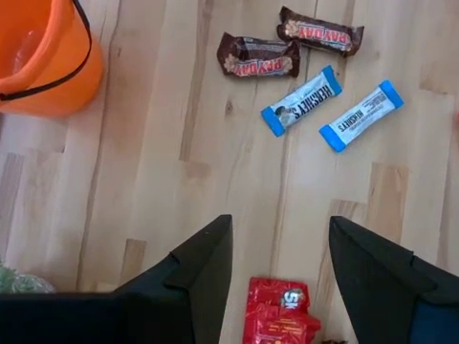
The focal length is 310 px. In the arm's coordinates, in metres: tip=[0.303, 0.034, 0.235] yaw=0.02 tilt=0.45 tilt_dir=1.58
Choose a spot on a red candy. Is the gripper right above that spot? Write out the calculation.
Red candy: pixel (274, 311)
Where the gripper would land: (264, 213)
Gap right in the image ≈ 0.010 m
Gap up in the image ≈ -0.104 m
Image right, in the arm's axes = (cos(yaw), sin(yaw)) = (cos(0.02), sin(0.02)) = (1.000, 0.020)
Image up, in the arm's axes = (-sin(yaw), cos(yaw)) = (-0.020, 1.000)
Move = gap right × image right + gap up × image up = 0.010 × (1.000, 0.020) + (-0.104) × (-0.020, 1.000) = (0.012, -0.104) m
Goal = tip + move = (0.303, 0.034) + (0.012, -0.104) = (0.315, -0.070) m
Distance to move = √(0.012² + (-0.104)²) = 0.105 m
Lined up (within 0.02 m)? 0.105 ≥ 0.02, so no
